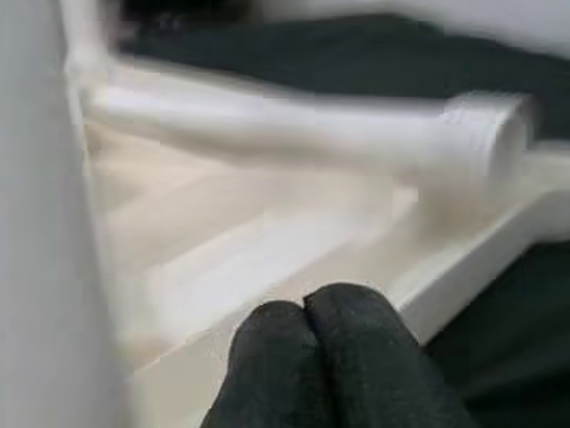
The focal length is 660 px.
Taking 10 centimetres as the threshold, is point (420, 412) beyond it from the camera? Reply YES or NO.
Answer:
NO
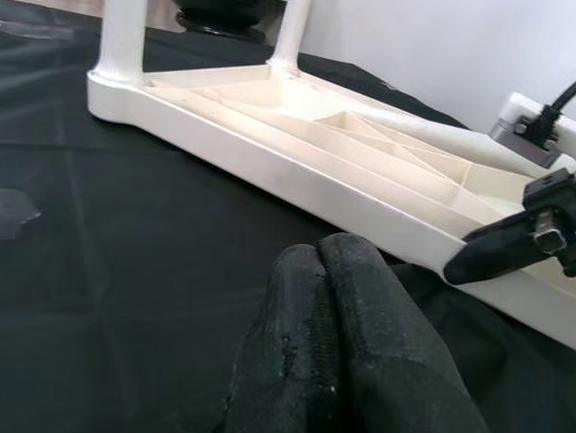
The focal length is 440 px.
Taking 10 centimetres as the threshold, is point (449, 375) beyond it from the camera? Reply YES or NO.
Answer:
NO
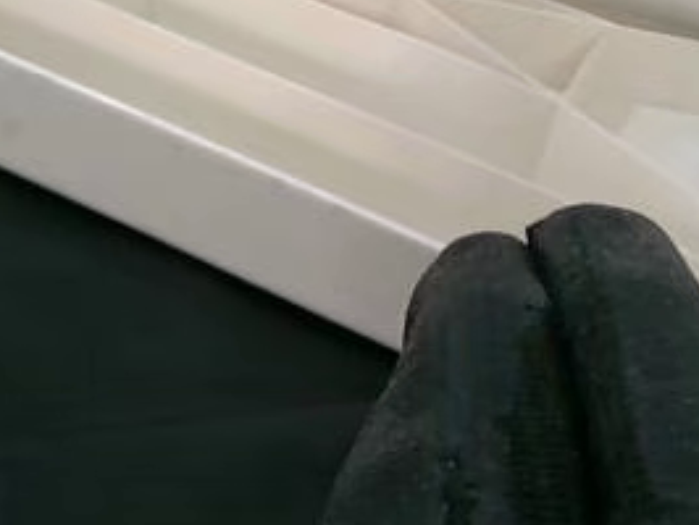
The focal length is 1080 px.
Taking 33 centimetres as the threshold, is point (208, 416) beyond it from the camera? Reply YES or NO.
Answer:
NO
